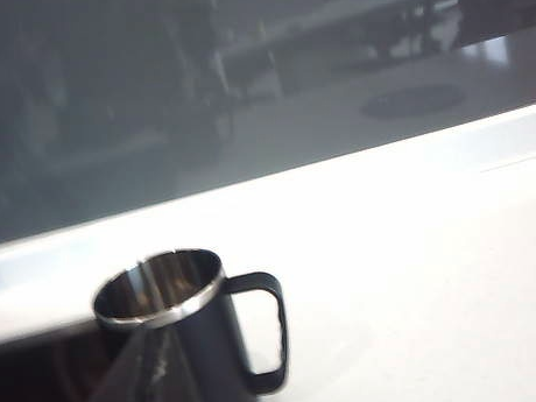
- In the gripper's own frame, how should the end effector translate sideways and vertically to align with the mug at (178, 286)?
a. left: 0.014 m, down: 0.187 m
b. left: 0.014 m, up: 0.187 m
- a
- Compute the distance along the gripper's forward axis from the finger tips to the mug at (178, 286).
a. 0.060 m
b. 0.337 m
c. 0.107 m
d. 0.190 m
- d
